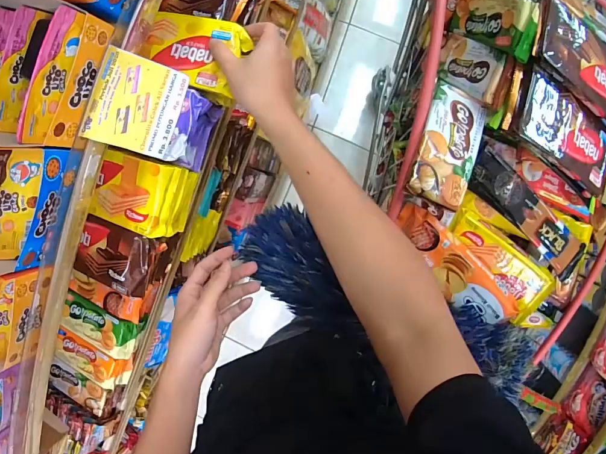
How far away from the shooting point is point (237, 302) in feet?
1.342

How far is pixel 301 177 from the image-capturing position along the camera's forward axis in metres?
0.327

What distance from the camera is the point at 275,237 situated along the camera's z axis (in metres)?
0.411

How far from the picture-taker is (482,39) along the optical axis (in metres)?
0.364

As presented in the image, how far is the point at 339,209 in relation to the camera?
0.310m

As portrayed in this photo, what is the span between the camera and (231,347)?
127.6 cm

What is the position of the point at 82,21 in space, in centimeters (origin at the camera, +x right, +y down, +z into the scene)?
(-14.7, -15.9, 21.0)

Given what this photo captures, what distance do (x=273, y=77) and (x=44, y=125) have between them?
0.691 feet

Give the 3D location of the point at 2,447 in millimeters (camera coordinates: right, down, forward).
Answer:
(-334, 267, 274)

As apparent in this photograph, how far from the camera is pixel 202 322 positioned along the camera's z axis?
342 millimetres

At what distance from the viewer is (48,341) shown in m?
0.303

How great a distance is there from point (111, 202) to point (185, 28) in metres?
0.228

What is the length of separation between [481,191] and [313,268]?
0.758 feet

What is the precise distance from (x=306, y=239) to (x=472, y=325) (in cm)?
23.5

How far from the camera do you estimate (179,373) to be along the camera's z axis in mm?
329

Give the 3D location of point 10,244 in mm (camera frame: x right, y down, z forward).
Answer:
(-245, 11, 246)
